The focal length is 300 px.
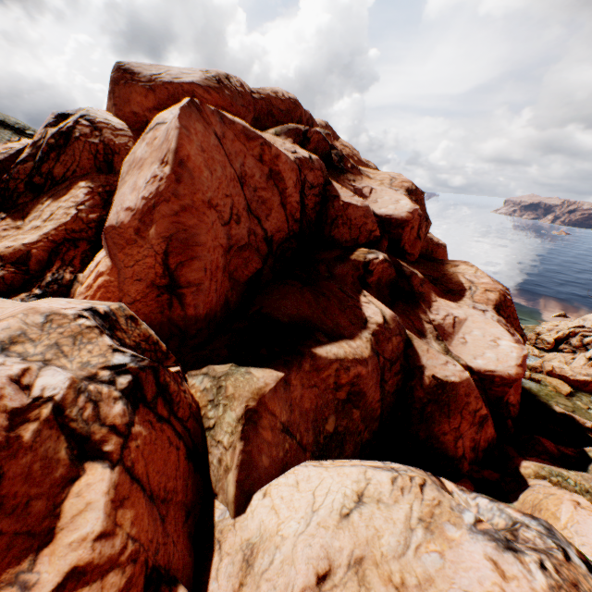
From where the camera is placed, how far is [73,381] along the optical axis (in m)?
6.28

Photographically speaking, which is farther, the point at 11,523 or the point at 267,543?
the point at 267,543

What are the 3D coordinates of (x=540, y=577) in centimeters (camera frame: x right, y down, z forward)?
(472, 544, 571)

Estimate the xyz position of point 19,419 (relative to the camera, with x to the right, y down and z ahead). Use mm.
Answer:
(-4985, 2229, 5344)

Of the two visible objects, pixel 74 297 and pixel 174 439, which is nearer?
pixel 174 439

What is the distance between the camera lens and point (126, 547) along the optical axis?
17.3 feet

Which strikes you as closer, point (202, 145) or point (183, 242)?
point (183, 242)

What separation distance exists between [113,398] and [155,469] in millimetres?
1953

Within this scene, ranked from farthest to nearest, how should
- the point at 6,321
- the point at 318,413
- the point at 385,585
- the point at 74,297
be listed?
the point at 74,297, the point at 318,413, the point at 6,321, the point at 385,585

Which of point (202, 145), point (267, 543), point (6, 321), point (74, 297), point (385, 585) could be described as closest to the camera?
point (385, 585)

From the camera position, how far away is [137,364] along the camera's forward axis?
8.03 metres

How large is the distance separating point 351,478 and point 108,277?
49.7 feet

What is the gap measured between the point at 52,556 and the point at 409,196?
36.6 metres

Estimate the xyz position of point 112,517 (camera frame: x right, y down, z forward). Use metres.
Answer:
(-3.31, 4.00, 5.34)

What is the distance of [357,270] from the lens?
2277cm

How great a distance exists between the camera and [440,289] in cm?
2734

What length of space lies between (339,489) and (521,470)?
19.6m

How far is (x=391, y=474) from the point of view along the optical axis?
765 centimetres

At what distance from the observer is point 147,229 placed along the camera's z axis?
13.7 m

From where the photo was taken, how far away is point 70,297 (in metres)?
18.7

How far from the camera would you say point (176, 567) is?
6414 mm

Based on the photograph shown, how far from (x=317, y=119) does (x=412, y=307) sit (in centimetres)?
3367

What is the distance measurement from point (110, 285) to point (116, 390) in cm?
1073
